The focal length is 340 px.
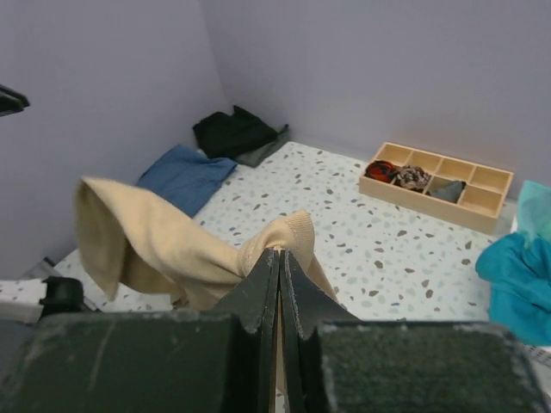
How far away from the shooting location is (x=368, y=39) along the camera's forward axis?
767 millimetres

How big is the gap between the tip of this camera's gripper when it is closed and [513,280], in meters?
0.558

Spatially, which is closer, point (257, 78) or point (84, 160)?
point (84, 160)

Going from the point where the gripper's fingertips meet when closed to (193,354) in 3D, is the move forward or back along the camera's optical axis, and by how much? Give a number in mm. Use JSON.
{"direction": "back", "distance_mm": 118}

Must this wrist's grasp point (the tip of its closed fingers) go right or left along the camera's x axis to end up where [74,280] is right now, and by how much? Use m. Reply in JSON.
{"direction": "left", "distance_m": 0.397}

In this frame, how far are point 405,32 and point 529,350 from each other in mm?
638

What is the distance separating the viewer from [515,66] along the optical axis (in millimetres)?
635

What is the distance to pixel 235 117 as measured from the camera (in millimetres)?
1167

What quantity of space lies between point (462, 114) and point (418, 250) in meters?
0.322

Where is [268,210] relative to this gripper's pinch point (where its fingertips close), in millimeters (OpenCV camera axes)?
(-35, -21, 730)

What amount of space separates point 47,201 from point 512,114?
109.0 centimetres

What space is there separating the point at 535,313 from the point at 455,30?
1.752ft

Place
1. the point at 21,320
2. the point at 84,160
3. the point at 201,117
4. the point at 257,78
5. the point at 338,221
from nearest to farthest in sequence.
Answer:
the point at 21,320 < the point at 338,221 < the point at 84,160 < the point at 257,78 < the point at 201,117

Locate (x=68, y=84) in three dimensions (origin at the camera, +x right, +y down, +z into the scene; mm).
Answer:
(-506, -300, 791)

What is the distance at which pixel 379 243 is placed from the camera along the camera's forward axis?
2.476ft

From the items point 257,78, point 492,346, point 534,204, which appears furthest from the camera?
point 257,78

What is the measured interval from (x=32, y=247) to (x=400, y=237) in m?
0.903

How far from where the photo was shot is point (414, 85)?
2.534ft

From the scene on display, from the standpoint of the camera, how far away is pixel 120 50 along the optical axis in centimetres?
86.0

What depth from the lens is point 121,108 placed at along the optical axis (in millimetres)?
915

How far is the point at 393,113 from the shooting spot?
2.781 feet

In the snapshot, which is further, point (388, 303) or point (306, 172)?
point (306, 172)

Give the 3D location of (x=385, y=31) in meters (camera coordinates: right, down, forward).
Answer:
(0.225, -0.394, 0.734)

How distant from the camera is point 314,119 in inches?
39.98

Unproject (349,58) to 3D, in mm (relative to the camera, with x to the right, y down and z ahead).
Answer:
(165, -374, 824)

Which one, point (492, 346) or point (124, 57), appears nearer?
point (492, 346)

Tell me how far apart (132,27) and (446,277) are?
37.64 inches
